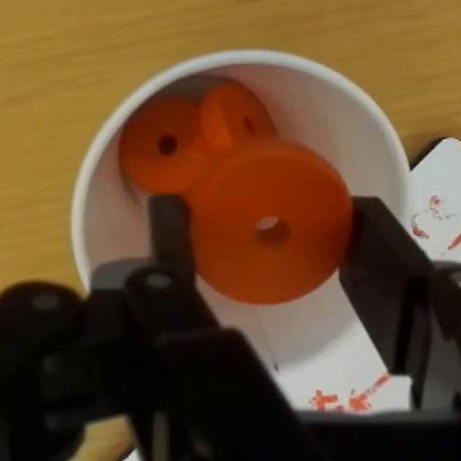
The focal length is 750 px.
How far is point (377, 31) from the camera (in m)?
0.30
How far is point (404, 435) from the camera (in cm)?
9.3
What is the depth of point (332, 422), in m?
0.10
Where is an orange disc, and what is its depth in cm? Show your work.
Pixel: (272, 201)
Edge pixels: (262, 139), (280, 303)
Size in pixels = √((280 − 262)² + (303 − 139)²) = 165 px
Real size ≈ 3.6 cm
Depth = focal length × real size / size in pixels = 750 × 3.6 / 165 = 16.4 cm
